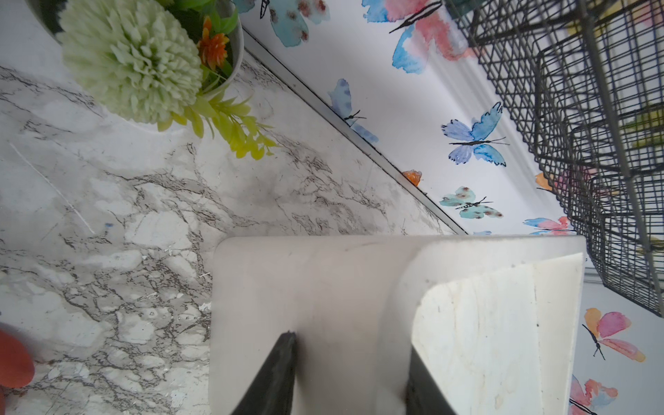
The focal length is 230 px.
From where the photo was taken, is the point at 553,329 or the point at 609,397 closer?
the point at 553,329

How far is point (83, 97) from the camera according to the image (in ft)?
0.687

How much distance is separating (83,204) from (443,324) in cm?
31.1

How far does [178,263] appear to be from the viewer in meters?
0.241

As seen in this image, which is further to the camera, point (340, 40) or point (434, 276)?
point (340, 40)

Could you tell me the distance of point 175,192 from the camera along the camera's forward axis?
0.241m

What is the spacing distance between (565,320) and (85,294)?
0.437 meters

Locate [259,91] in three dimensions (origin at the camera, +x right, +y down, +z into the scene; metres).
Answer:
(-0.097, -0.143, 0.297)

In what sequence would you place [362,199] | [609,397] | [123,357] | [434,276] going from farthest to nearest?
[609,397]
[362,199]
[123,357]
[434,276]

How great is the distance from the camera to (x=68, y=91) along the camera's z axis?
0.206 m

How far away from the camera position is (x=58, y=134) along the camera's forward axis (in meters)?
0.199

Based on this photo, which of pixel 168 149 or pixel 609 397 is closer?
pixel 168 149

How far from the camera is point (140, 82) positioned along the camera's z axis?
0.399ft

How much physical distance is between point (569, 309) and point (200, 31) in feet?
1.219

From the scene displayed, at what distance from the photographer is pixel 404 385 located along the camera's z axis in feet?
0.220

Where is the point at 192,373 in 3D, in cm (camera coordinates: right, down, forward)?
(-15.4, 16.3, 24.9)

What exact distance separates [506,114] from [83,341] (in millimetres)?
509

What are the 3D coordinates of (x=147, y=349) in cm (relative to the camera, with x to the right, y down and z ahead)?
(-18.5, 12.7, 22.8)

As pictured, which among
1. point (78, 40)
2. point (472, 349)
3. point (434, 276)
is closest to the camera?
point (434, 276)

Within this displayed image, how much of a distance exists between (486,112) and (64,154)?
452mm

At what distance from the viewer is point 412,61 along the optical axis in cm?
28.3

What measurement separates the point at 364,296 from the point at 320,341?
27 mm

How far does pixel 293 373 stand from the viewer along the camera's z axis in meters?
0.085
